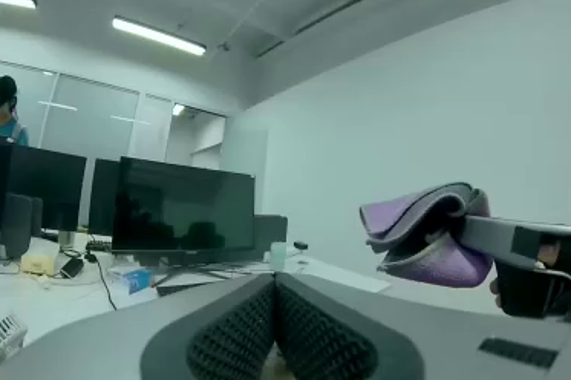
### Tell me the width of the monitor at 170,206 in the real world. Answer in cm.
36.9cm

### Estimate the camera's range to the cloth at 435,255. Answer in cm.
16.4cm

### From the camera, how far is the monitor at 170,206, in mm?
910mm

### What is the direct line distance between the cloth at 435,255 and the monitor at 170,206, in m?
0.946m

